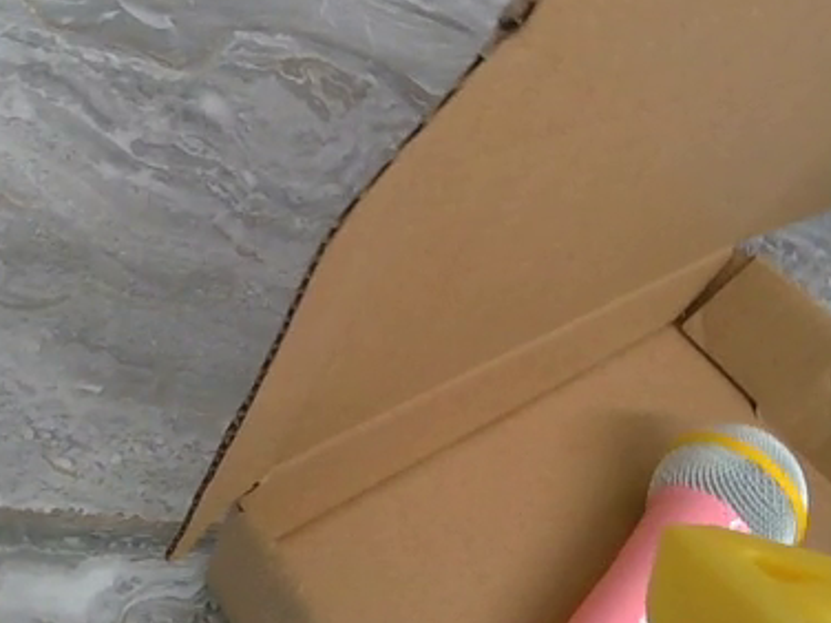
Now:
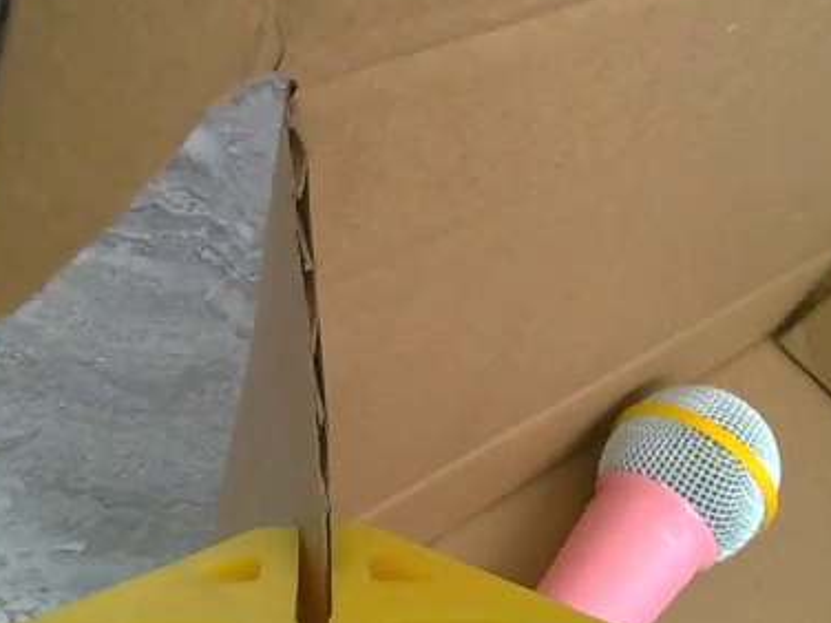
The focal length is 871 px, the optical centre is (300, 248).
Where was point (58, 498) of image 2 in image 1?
[81, 349]
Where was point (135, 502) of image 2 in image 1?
[146, 363]
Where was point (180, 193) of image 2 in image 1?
[195, 140]
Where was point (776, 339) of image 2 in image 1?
[679, 325]
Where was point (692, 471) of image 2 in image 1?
moved
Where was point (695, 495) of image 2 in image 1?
moved
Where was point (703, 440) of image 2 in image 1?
moved
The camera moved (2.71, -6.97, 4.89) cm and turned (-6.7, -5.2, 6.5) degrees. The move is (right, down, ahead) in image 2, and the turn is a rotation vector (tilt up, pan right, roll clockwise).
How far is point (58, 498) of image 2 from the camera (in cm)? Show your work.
Same point in image 1: (81, 349)
Lens distortion: small
Without the rotation = (81, 349) rotated by (6.7, 5.2, -6.5) degrees = (171, 265)
Shift in y = 265 - 498 = -233 px
Pixels from centre = 265 - 248 = 17 px
Depth = (focal length × move down - pixels from centre × move ahead) / shift = (871 × (-6.97) - 17 × 4.89) / (-233) = (-6070.87 - 83.13) / (-233) = -6154 / (-233) = 26.4 cm
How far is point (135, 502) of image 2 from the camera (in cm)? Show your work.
Same point in image 1: (146, 363)
Lens distortion: small
Without the rotation = (146, 363) rotated by (6.7, 5.2, -6.5) degrees = (235, 272)
Shift in y = 272 - 502 = -230 px
Pixels from centre = 272 - 248 = 24 px
Depth = (focal length × move down - pixels from centre × move ahead) / shift = (871 × (-6.97) - 24 × 4.89) / (-230) = (-6070.87 - 117.36) / (-230) = -6188.23 / (-230) = 26.9 cm
